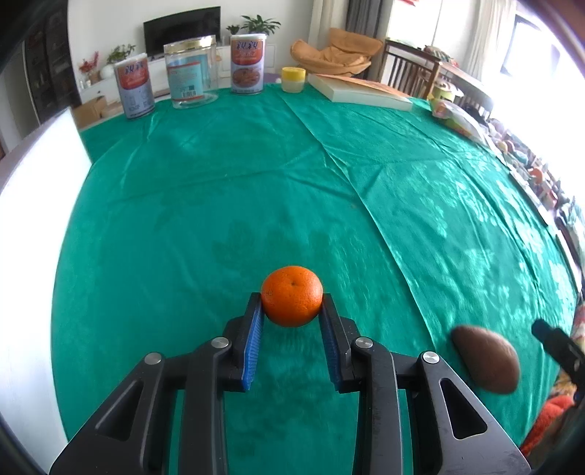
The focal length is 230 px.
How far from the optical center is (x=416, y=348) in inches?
4.98

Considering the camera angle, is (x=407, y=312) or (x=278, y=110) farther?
(x=278, y=110)

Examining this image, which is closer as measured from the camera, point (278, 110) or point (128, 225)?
point (128, 225)

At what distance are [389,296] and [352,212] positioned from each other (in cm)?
8.1

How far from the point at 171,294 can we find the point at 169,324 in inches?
0.85

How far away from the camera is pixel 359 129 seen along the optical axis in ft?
0.974

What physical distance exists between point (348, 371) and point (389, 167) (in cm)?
24.4

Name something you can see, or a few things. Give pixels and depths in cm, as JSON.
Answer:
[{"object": "orange", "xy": [291, 295], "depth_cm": 10.8}, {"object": "green tablecloth", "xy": [205, 205], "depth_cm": 18.5}]

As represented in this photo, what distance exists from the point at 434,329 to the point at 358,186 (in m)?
0.152

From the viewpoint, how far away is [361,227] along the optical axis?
7.25 inches

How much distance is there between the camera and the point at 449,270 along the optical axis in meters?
0.166

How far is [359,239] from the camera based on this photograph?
0.177m

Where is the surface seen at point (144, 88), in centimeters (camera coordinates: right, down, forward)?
(-25.7, -27.2, 26.9)

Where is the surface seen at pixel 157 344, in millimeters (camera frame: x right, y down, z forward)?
(-85, 66, 116)

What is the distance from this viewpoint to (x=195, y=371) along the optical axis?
60 millimetres

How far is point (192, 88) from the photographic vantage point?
0.937 feet

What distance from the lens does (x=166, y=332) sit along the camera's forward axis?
0.122 m

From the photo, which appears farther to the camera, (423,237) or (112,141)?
(112,141)
